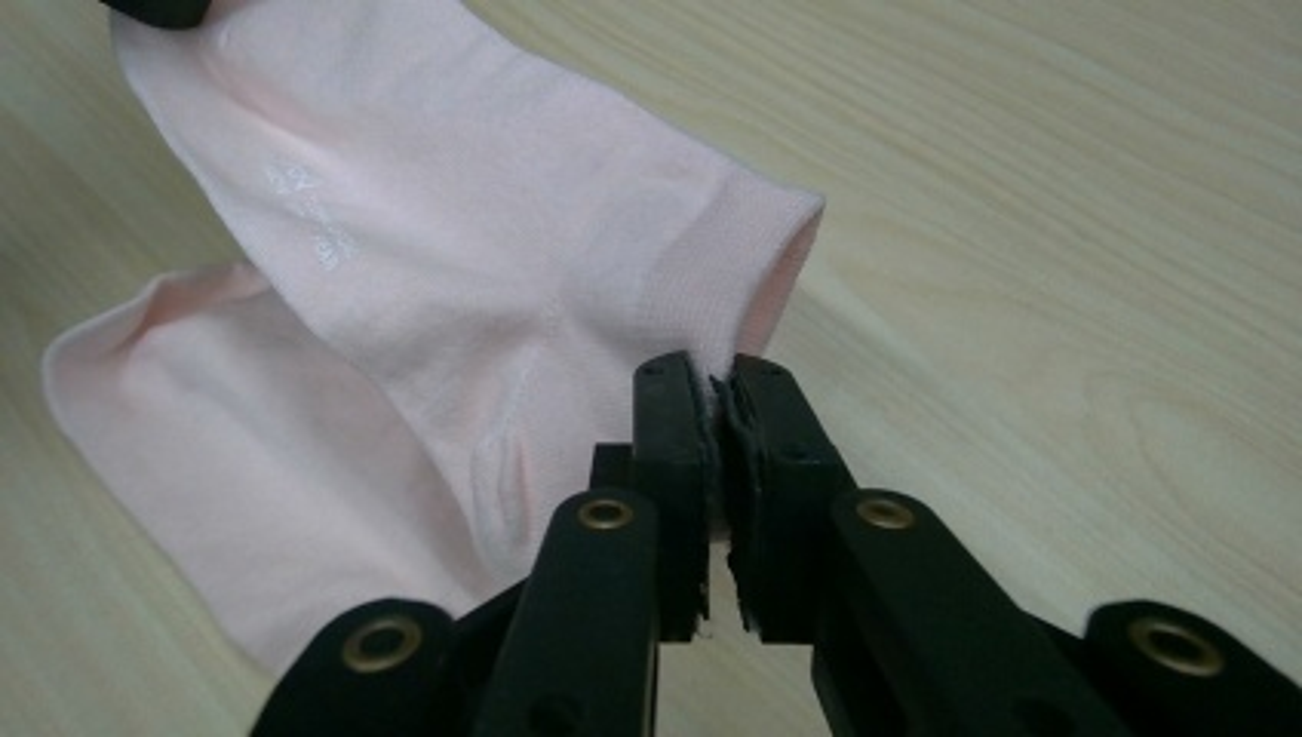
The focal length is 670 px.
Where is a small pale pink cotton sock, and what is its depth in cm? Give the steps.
Position in the image: (342, 403)
Endpoints: (212, 602), (511, 48)
Apparent span = √((511 - 212)² + (602 - 48)²) = 630 px
True span ≈ 16.2 cm
Distance = focal length × true span / apparent span = 670 × 16.2 / 630 = 17.2 cm
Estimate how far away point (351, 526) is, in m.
0.174
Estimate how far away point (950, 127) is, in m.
0.223
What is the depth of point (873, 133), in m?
0.223
